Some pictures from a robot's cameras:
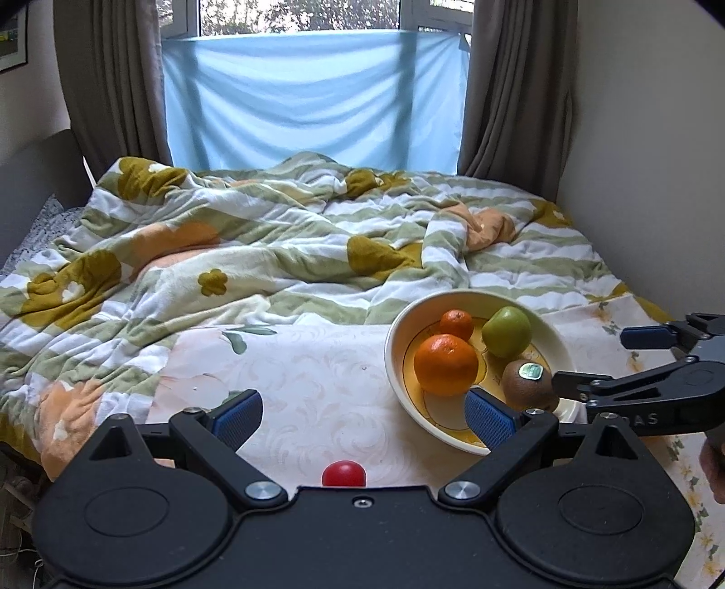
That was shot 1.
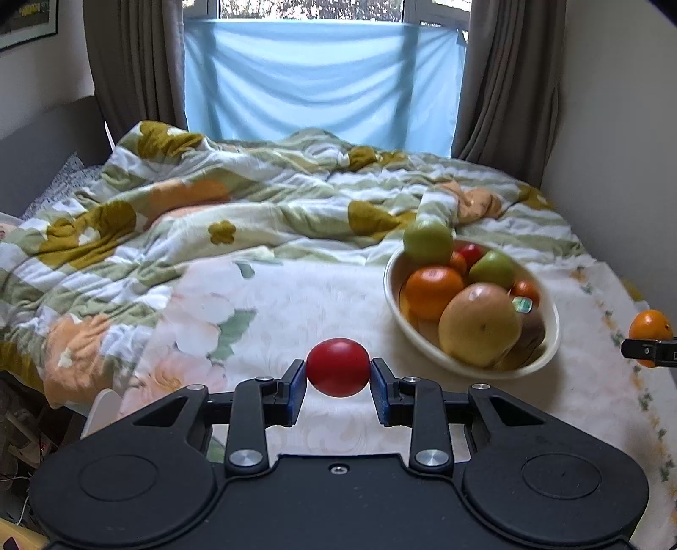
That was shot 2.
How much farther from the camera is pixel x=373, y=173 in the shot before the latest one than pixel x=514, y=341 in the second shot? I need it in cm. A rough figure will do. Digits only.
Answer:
86
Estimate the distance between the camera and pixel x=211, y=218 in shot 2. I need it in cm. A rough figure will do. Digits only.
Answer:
67
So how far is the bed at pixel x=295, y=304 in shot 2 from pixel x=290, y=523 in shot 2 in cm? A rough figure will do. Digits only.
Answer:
27
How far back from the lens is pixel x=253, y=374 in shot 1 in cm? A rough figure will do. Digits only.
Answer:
31
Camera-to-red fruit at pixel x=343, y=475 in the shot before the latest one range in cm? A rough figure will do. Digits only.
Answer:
22
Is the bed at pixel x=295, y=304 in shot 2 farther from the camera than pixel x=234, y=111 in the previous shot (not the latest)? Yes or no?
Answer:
no
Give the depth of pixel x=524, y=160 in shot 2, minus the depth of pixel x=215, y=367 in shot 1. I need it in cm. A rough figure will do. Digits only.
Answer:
87
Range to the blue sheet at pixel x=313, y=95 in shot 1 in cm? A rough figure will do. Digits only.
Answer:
114
